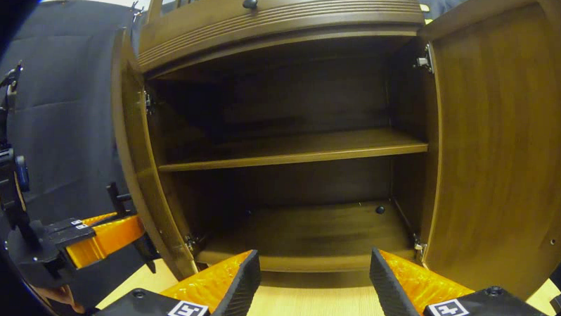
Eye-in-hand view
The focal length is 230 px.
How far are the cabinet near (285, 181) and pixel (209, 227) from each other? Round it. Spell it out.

Five inches

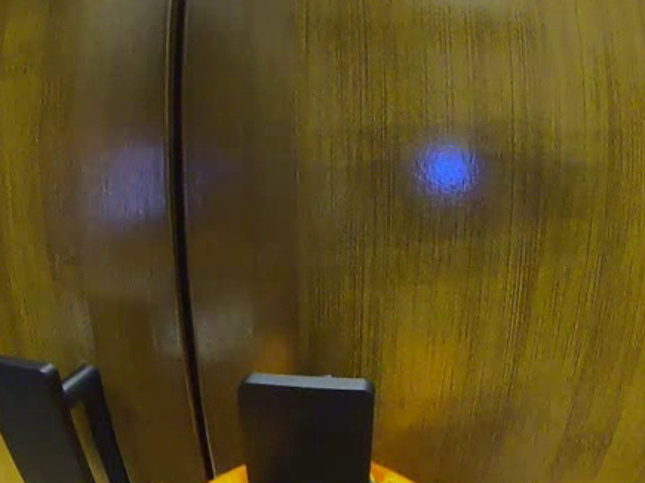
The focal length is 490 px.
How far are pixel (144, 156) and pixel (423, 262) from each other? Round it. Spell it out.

Three inches

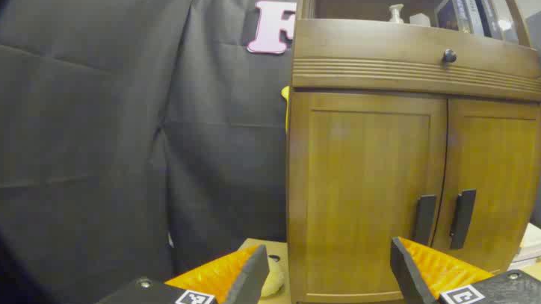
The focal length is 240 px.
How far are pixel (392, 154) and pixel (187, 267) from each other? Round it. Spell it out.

Forty-seven inches

